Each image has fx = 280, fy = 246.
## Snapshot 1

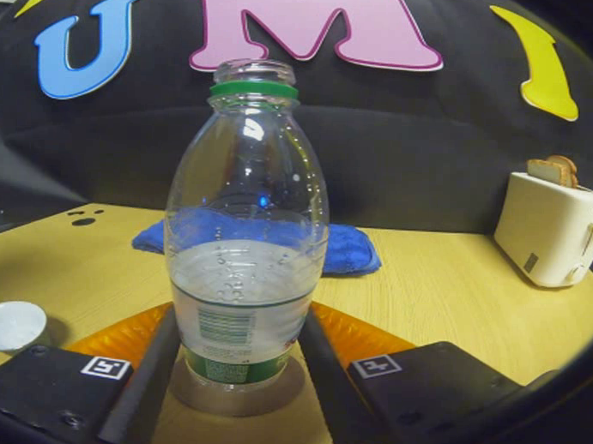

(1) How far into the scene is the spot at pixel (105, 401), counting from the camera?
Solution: 0.047 m
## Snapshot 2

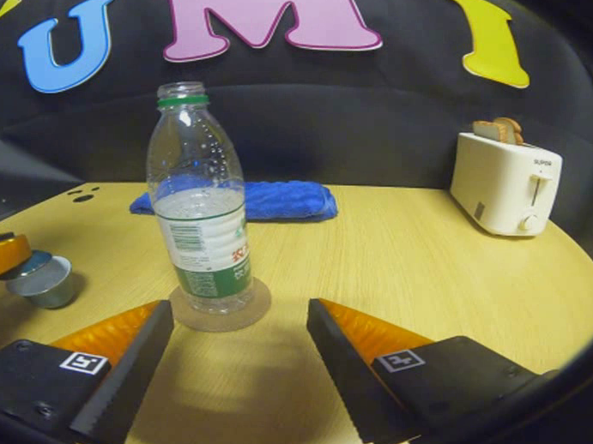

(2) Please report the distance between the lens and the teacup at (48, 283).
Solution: 0.175 m
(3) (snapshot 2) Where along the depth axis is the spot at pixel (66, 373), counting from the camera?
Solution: 0.051 m
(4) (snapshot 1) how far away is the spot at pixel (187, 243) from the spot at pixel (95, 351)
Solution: 0.062 m
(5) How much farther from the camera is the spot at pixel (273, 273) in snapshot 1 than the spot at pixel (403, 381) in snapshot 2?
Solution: 0.028 m
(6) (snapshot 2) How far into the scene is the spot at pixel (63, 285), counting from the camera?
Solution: 0.191 m
